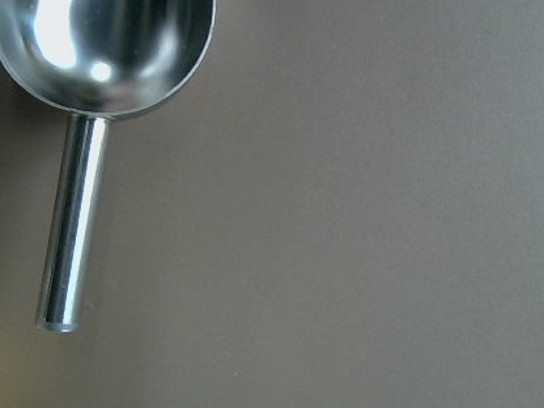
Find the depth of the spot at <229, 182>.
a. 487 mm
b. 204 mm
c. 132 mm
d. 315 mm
d
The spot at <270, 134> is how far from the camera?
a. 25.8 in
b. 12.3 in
b
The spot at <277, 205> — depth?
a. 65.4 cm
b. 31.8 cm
b
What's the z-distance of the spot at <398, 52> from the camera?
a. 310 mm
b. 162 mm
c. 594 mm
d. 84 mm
a
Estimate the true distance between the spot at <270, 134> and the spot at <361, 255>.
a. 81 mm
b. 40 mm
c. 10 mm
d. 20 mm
a
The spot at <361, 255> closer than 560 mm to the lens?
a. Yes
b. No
a
